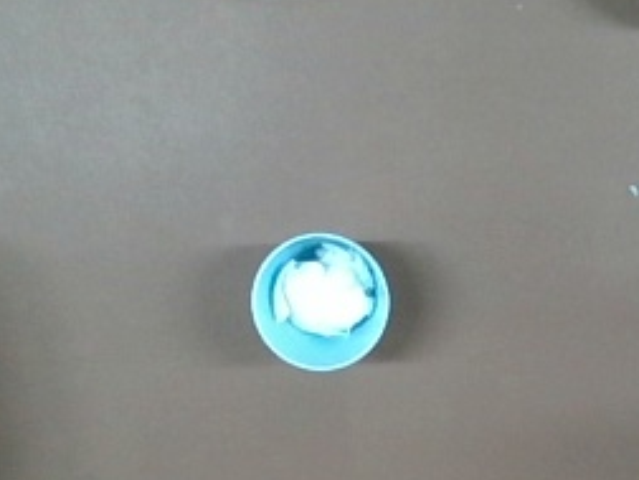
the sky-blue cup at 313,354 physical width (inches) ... 3.2
